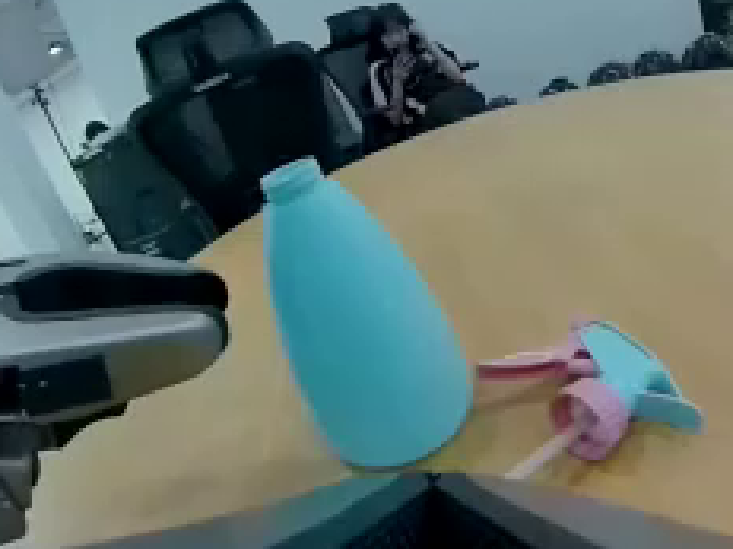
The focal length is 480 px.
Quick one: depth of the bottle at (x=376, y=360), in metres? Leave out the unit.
0.206
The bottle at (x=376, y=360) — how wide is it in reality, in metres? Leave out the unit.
0.071
